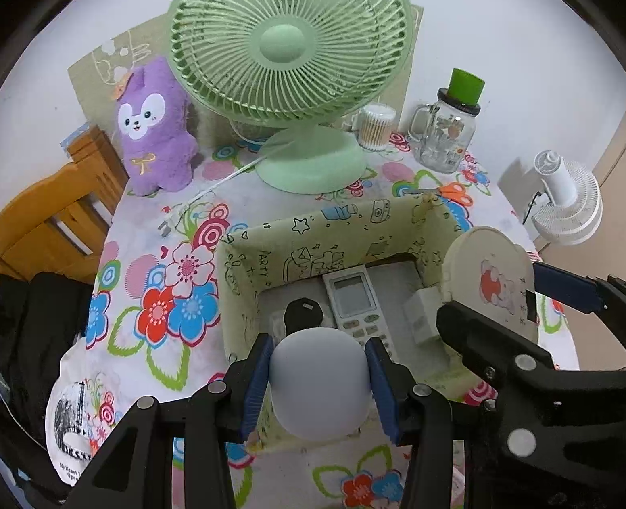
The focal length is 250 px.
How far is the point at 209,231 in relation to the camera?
0.302 meters

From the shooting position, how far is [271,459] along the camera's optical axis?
0.165m

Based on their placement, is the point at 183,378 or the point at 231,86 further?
the point at 183,378

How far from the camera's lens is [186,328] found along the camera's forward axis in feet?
0.763

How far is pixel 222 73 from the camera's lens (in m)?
0.160

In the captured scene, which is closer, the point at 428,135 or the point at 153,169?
the point at 153,169

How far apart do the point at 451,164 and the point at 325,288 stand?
0.310 meters

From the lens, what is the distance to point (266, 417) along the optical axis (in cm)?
12.9

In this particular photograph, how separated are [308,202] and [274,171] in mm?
72

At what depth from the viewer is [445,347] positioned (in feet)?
0.690

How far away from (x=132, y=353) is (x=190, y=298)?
0.101 meters

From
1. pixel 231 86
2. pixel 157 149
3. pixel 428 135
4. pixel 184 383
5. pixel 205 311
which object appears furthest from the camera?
pixel 428 135

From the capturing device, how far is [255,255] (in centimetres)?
19.7

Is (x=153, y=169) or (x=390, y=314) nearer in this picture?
(x=390, y=314)

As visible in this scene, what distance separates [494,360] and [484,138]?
0.664 metres

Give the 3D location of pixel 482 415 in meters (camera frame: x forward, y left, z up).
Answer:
(0.053, -0.055, -0.050)

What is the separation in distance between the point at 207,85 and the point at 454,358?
34.7 cm

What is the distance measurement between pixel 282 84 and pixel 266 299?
20.1 cm

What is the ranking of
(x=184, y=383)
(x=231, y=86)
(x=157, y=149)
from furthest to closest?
(x=157, y=149), (x=184, y=383), (x=231, y=86)

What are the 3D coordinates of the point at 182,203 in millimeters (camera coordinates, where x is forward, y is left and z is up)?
(332, 195, 81)

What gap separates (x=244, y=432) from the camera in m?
0.060

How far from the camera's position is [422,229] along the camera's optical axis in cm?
22.2

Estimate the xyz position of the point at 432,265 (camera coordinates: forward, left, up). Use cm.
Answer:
(22.9, -12.0, -0.9)
